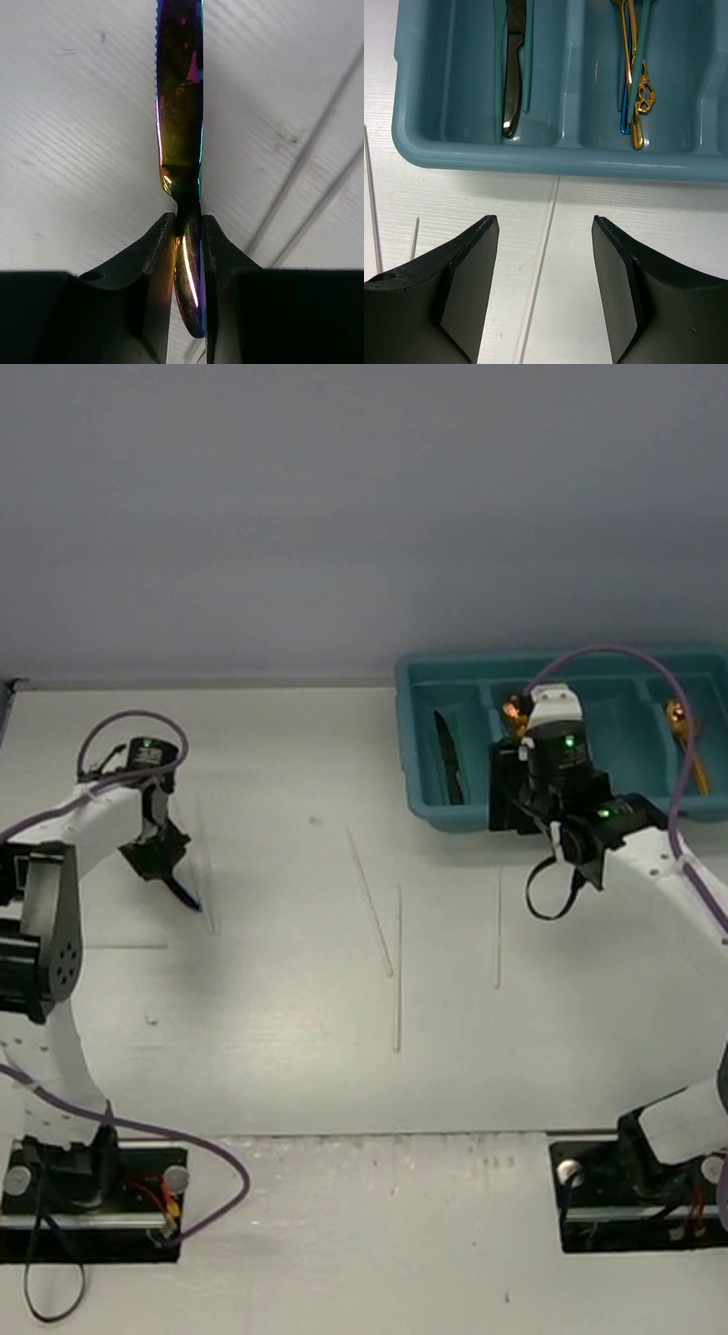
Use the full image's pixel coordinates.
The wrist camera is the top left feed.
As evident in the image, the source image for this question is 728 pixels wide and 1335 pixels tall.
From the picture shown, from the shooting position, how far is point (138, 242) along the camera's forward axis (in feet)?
0.337

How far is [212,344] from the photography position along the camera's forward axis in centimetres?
6.7

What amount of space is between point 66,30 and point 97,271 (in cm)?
9.7

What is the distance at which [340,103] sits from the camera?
0.426ft

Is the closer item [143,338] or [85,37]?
[143,338]

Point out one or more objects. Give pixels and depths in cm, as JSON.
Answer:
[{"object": "iridescent purple knife", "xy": [180, 114], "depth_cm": 12.1}]

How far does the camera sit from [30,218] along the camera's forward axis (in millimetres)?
154

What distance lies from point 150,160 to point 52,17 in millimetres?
69

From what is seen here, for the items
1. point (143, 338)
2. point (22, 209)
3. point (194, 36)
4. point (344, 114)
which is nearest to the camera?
point (143, 338)

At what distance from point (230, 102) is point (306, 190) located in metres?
0.060

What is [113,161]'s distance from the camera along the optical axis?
5.58 inches

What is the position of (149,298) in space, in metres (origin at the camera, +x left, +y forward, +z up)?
(0.008, 0.073, -0.029)

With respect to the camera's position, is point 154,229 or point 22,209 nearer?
point 154,229

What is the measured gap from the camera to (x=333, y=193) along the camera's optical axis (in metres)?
0.147

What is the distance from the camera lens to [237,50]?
0.122 metres

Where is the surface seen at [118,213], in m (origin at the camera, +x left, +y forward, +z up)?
(0.032, 0.153, -0.016)

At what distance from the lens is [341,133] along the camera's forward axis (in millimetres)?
135

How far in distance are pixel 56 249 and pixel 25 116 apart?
0.071 metres
